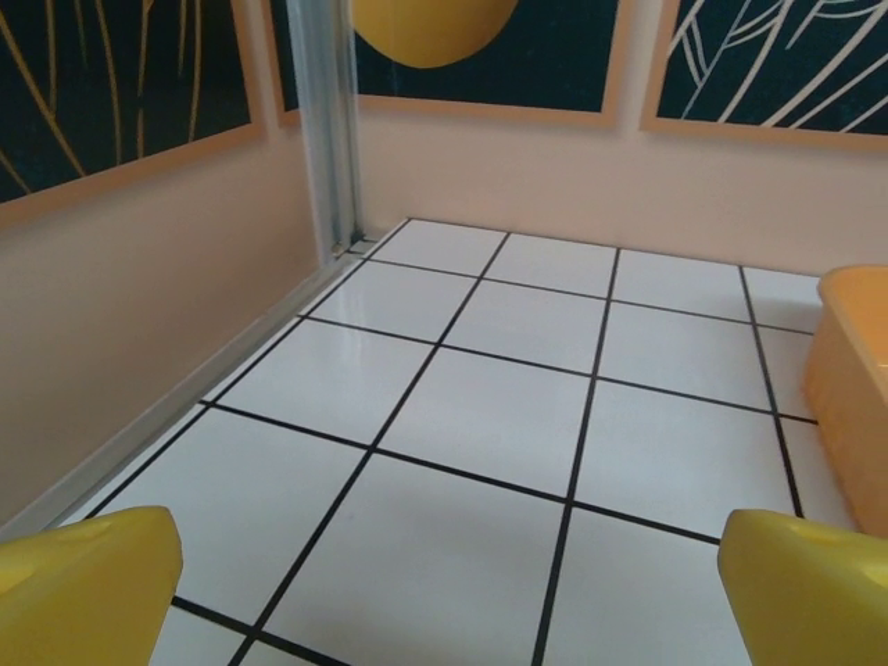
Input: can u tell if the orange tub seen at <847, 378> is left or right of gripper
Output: right
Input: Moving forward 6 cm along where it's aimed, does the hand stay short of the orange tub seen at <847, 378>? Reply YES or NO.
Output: YES
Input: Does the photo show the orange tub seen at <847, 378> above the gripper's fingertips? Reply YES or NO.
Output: YES
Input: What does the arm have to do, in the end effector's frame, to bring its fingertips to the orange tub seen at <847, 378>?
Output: 18.5 cm to the right / 5.7 cm down / 14.8 cm forward
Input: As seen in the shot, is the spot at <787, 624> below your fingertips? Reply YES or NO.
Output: YES
